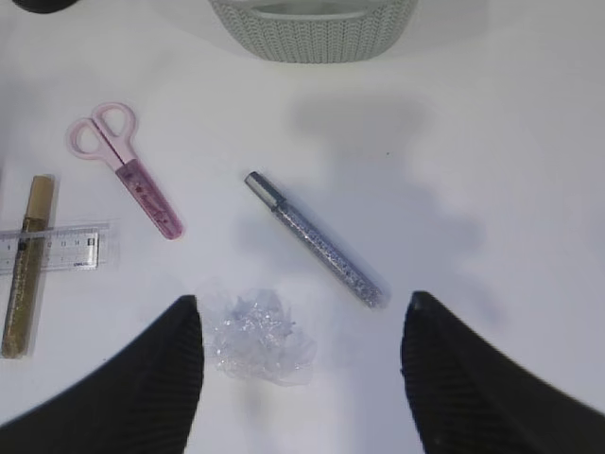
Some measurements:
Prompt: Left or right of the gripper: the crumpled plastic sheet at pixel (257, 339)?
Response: For the crumpled plastic sheet at pixel (257, 339), it's left.

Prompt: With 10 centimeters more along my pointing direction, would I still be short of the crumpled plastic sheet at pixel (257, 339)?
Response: yes

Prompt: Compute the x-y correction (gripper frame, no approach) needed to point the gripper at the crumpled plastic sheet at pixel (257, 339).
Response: The in-plane displacement from the gripper axis to the crumpled plastic sheet at pixel (257, 339) amounts to 2.7 centimeters left and 14.0 centimeters down.

